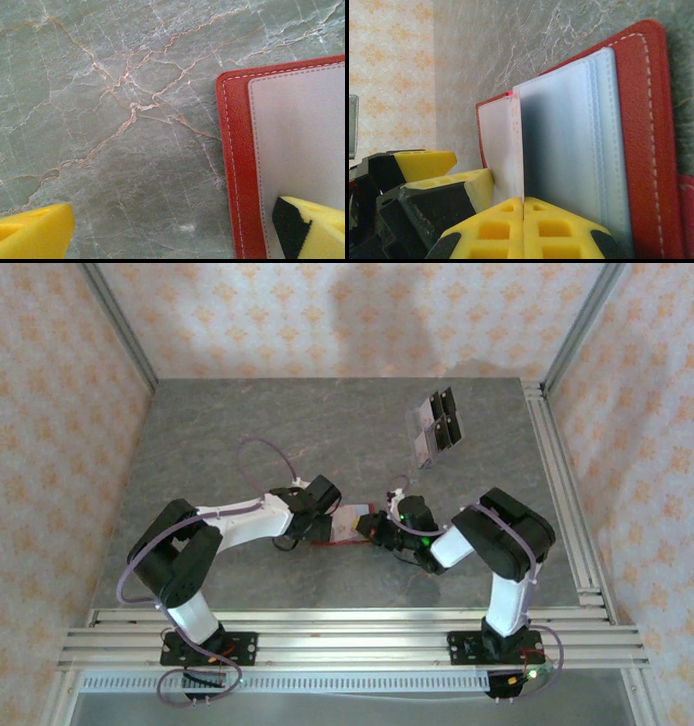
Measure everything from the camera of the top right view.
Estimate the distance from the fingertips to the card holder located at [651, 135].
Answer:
Looks like 6.0cm.
